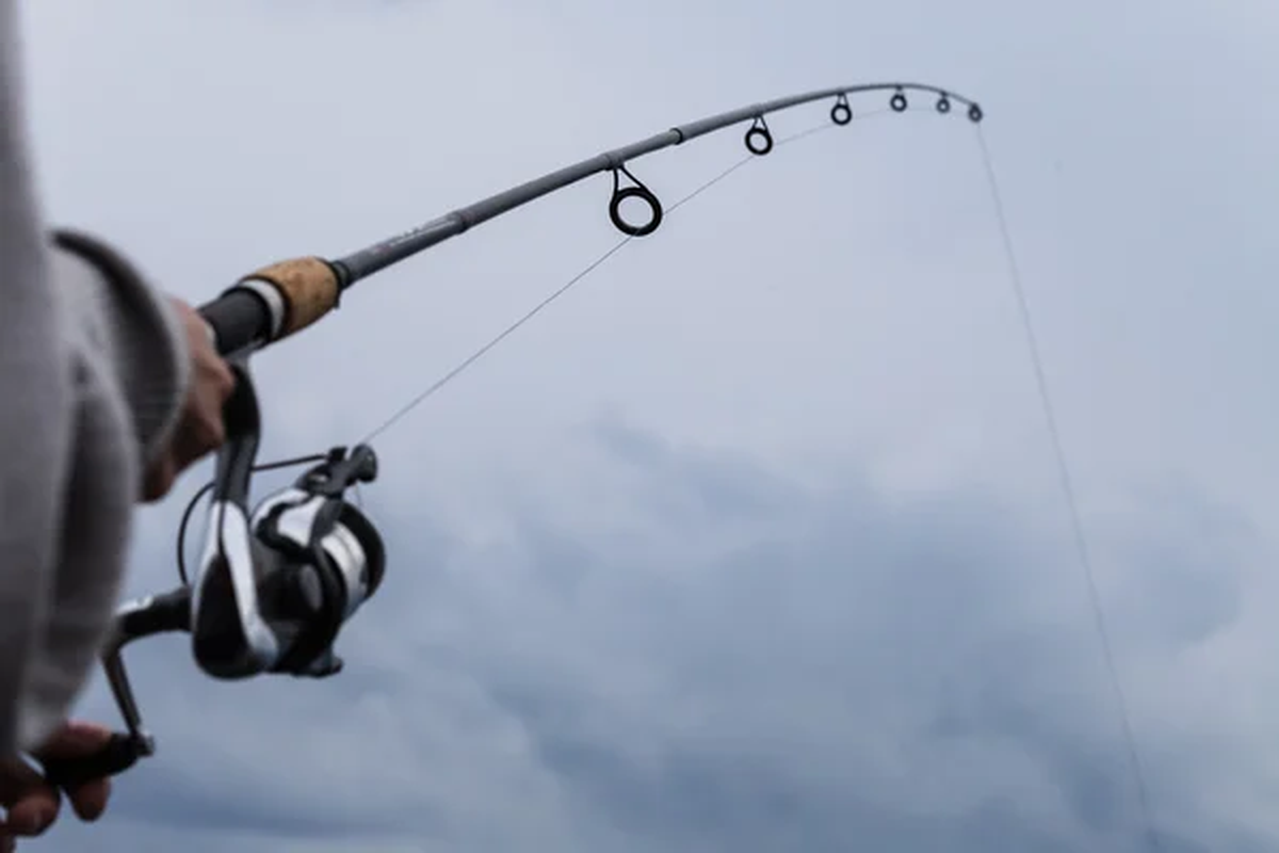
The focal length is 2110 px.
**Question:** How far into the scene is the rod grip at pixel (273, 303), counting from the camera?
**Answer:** 1.52 metres.

